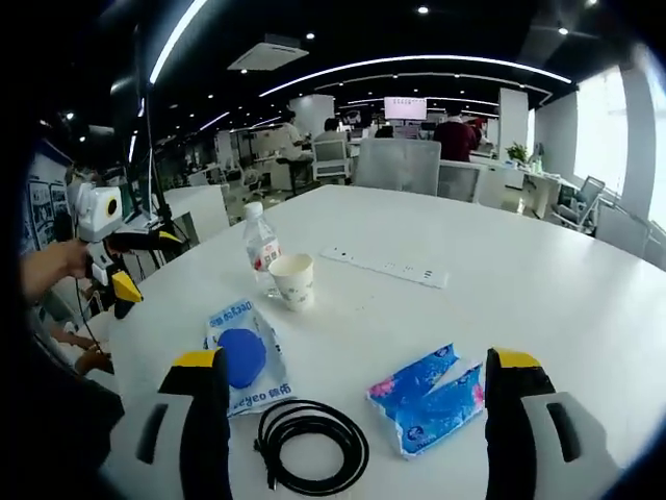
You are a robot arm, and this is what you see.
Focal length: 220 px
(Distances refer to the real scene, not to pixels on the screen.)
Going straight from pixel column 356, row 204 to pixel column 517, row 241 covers 61.1 centimeters.
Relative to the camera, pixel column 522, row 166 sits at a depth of 224.3 centimeters.
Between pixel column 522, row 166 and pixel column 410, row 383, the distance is 340.8 centimeters.
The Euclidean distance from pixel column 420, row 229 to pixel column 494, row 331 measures 39.5 centimeters.
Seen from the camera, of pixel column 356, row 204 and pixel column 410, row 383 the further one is pixel column 356, row 204.
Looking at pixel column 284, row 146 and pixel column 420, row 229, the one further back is pixel column 284, row 146.
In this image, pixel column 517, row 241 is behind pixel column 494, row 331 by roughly 25.3 centimeters.
